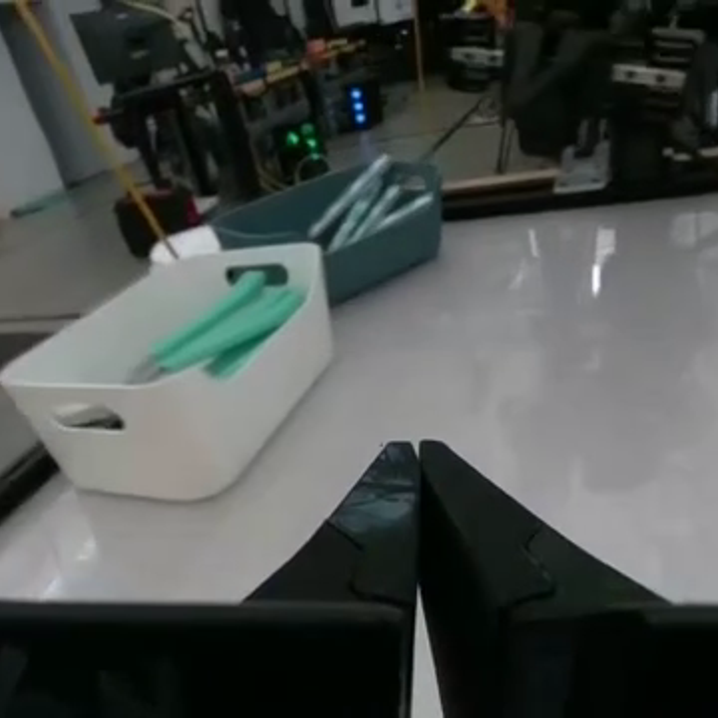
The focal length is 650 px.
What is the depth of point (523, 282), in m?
0.520
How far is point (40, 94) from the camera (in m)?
4.808
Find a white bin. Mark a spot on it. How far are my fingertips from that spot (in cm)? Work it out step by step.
Where the fingertips would meet: pixel (416, 477), depth ≈ 11.0 cm
White bin: pixel (202, 419), depth ≈ 34.4 cm
Ahead = object depth - fingertip depth = 34.4 - 11.0 = 23.4 cm
Right of the fingertips ≈ -9.2 cm
Down from the fingertips ≈ 1.0 cm
Total distance = √(ahead² + right² + down²) = √(23.4² + (-9.2)² + 1.0²) = 25.2 cm
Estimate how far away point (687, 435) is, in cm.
32.2
